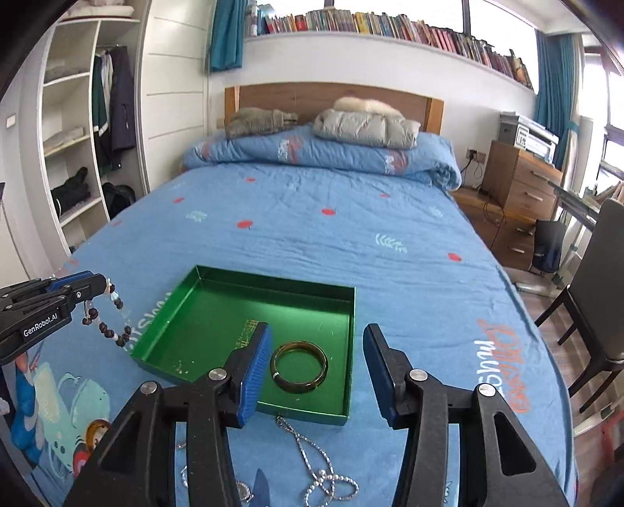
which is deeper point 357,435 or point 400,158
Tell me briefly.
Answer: Point 400,158, by depth.
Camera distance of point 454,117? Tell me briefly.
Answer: Somewhere near 125 centimetres.
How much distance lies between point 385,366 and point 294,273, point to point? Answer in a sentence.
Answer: I'd say 40 centimetres.
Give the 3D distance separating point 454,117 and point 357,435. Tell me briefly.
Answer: roughly 186 centimetres
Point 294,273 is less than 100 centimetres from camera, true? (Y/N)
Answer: Y
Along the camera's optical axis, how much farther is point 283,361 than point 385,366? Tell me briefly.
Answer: by 23 centimetres
